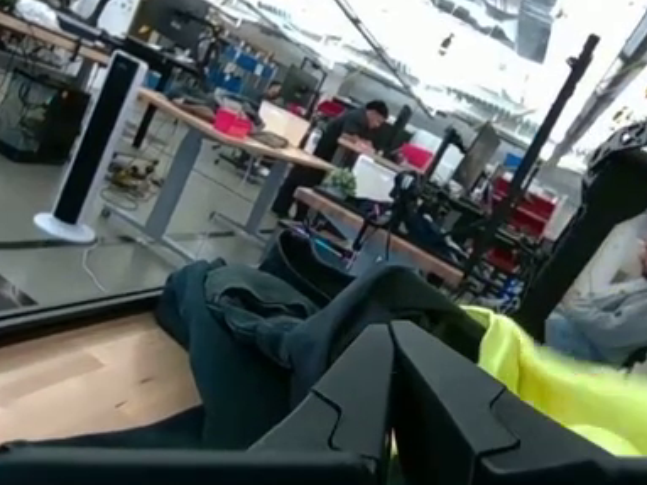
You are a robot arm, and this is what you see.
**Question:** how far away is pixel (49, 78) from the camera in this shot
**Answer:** About 356.5cm.

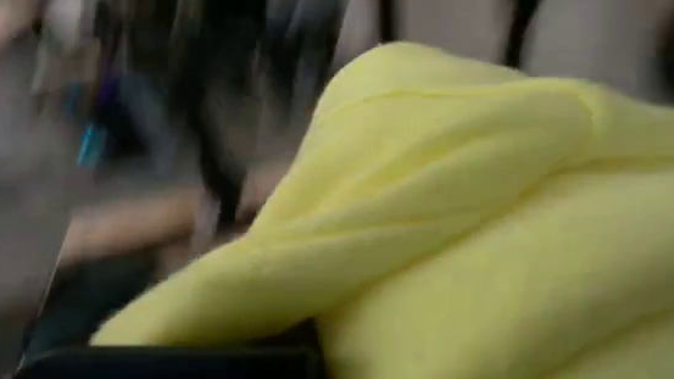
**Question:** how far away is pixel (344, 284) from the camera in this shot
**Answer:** About 6.3cm.

